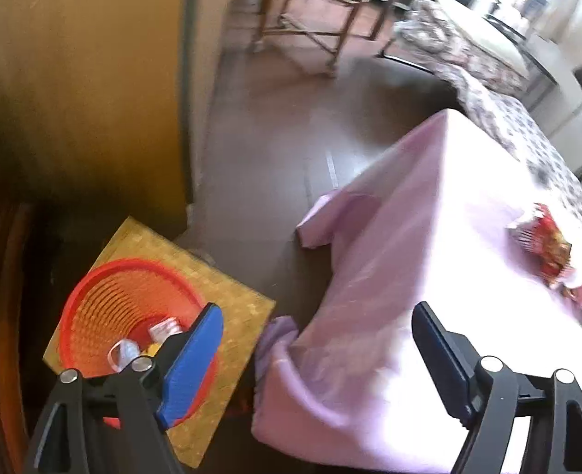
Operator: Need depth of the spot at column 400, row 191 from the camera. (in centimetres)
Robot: 43.8 centimetres
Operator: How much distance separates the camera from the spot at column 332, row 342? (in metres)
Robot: 0.356 metres
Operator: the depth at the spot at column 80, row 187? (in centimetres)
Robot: 50.4 centimetres
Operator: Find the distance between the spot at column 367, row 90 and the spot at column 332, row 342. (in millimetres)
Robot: 1304 millimetres
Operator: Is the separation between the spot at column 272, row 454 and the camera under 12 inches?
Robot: no
